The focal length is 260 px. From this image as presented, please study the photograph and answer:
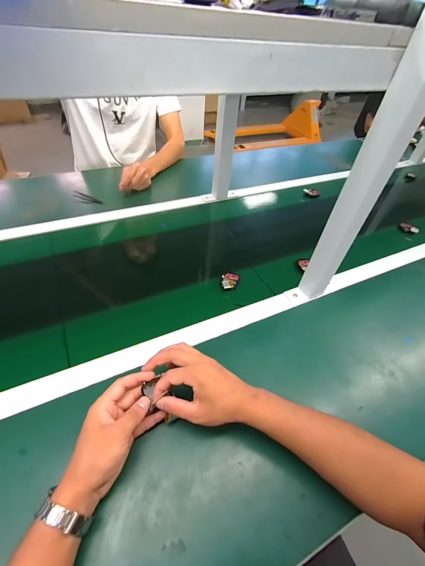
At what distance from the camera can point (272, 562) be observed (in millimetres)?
292

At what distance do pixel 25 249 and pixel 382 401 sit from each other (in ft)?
5.04

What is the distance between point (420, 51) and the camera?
0.28 m

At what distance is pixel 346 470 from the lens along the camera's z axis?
0.992 ft

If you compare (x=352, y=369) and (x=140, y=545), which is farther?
(x=352, y=369)

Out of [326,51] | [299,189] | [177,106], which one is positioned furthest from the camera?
[177,106]

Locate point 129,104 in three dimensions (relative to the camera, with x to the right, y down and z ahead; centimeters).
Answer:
(-26.9, -58.1, 85.4)

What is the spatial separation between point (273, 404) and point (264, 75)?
36.9 centimetres

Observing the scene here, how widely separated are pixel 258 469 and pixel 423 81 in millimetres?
500

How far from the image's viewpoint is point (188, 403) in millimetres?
333

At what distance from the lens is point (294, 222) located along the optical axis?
1.06 meters

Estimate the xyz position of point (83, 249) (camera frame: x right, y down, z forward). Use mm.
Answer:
(-501, -129, 1020)

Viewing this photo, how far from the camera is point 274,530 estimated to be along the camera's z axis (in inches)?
12.19

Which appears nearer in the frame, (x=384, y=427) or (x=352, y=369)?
(x=384, y=427)

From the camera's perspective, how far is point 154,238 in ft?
4.44

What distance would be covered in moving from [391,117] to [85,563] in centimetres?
61.4

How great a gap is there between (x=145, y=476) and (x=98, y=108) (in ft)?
3.15

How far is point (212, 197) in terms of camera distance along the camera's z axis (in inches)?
31.72

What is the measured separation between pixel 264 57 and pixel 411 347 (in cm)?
52.8

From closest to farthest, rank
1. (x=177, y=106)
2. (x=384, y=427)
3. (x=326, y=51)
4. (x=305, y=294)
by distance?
(x=326, y=51), (x=384, y=427), (x=305, y=294), (x=177, y=106)

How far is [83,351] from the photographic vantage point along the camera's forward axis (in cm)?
55.3

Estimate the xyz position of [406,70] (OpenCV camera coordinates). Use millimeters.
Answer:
(221, -243, 301)

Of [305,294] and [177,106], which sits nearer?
[305,294]
